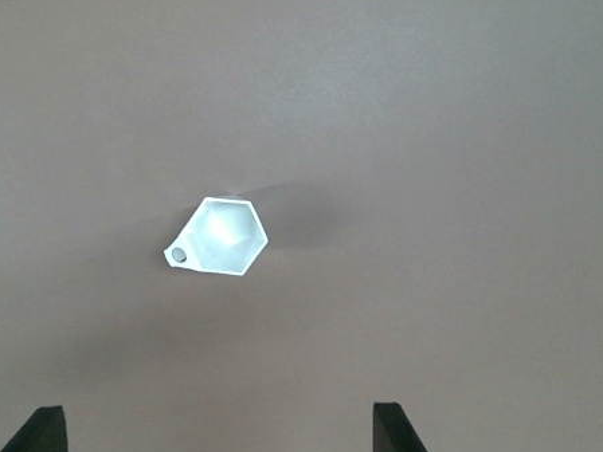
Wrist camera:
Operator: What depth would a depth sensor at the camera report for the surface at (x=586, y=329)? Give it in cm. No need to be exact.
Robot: 65 centimeters.
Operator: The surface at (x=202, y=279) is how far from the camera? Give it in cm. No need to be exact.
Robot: 62 centimeters.
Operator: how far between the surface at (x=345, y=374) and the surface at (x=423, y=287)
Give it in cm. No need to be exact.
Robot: 14 centimeters.
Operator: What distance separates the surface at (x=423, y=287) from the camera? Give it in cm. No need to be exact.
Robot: 64 centimeters.
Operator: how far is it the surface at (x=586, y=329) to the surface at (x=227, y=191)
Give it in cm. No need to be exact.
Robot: 46 centimeters.
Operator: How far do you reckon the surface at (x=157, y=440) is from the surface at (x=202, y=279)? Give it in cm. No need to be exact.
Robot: 22 centimeters.
